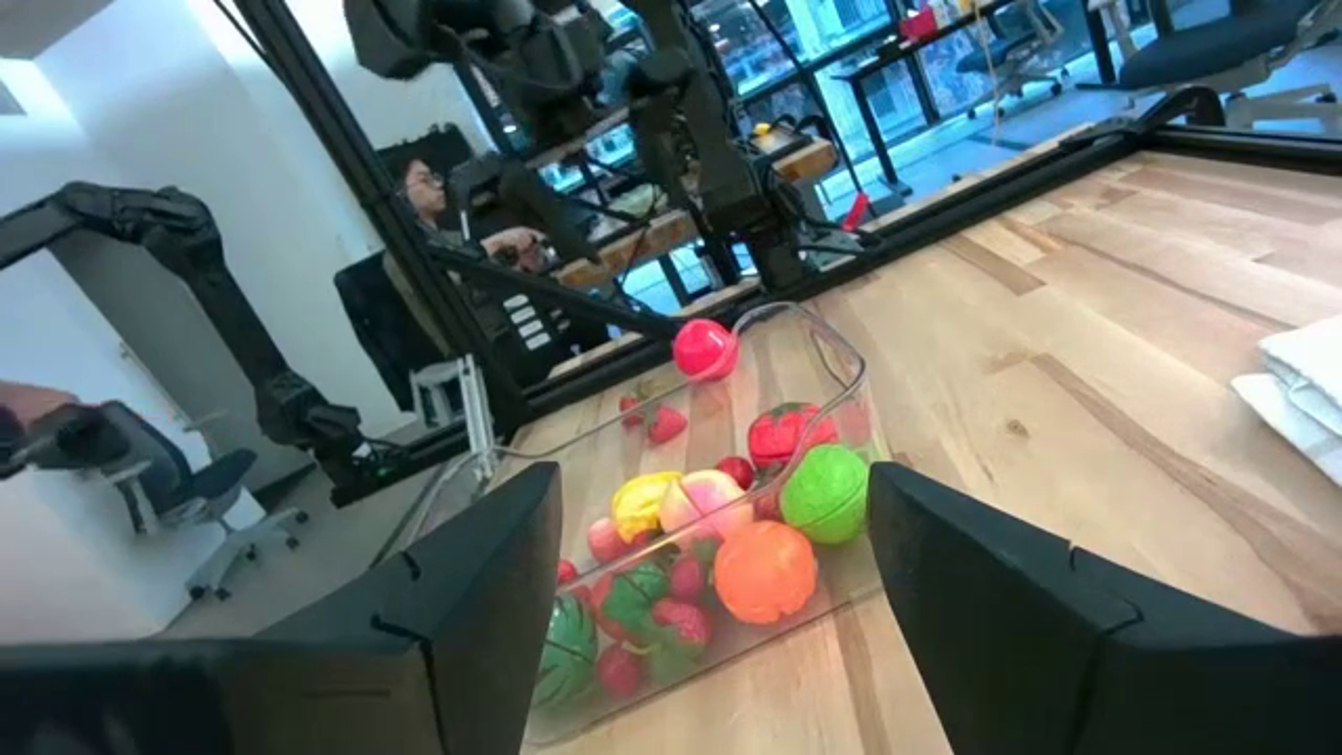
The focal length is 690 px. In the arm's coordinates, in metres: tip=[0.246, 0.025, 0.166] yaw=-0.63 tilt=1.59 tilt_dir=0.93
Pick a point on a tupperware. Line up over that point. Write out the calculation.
Tupperware: at (703, 554)
Spot straight below the gripper: below the picture
Error right in the picture ≈ -0.049 m
Error up in the picture ≈ 0.166 m
Picture right, in the arm's axes = (cos(yaw), sin(yaw)) = (cos(-0.63), sin(-0.63)) = (0.808, -0.589)
Picture up, in the arm's axes = (-sin(yaw), cos(yaw)) = (0.589, 0.808)
Move = error right × picture right + error up × picture up = -0.049 × (0.808, -0.589) + 0.166 × (0.589, 0.808) = (0.058, 0.163) m
Target = tip + move = (0.246, 0.025) + (0.058, 0.163) = (0.304, 0.188) m
Length of the move = √(0.058² + 0.163²) = 0.173 m
Lined up already (within 0.02 m)? 0.173 ≥ 0.02, so no
